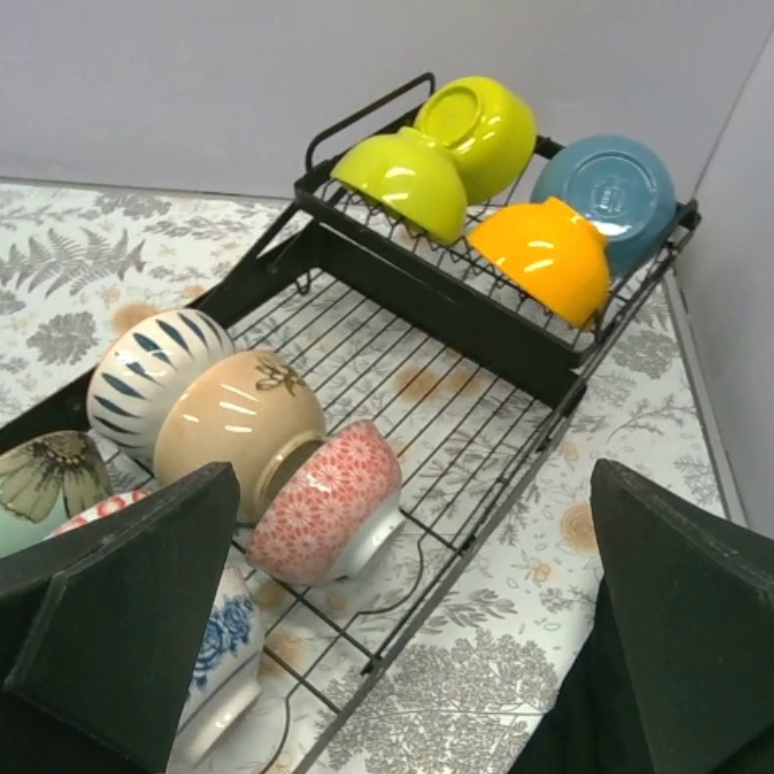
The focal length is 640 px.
<question>Is the blue bowl near (x=608, y=176) located at the right of the gripper, in this picture? Reply YES or NO.</question>
<answer>YES</answer>
<question>I need the distance from the fingertips to the dish rack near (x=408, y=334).</question>
<answer>approximately 17.0 inches</answer>
<question>whats the distance gripper tips -> the lime-yellow bowl near (x=476, y=116)</question>
<answer>approximately 17.2 inches</answer>
